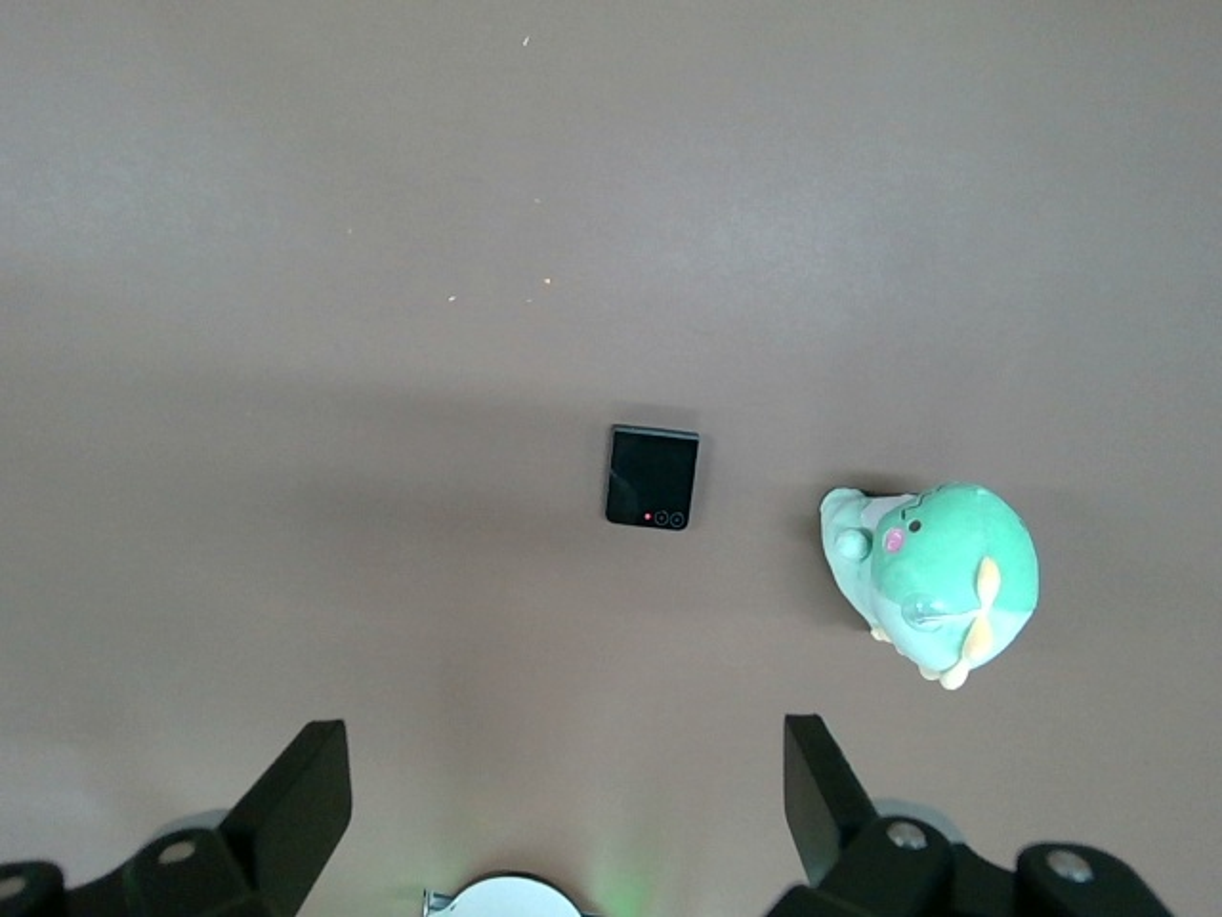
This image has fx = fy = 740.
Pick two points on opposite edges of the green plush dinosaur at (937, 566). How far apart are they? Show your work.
Actual size: about 13.8 cm
Endpoints: (880, 495), (1004, 648)
Size in the image = sqrt((1004 - 880)^2 + (648 - 495)^2) = 197 px
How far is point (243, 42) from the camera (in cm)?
57.5
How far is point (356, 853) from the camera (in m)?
0.723
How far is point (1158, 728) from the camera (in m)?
0.652
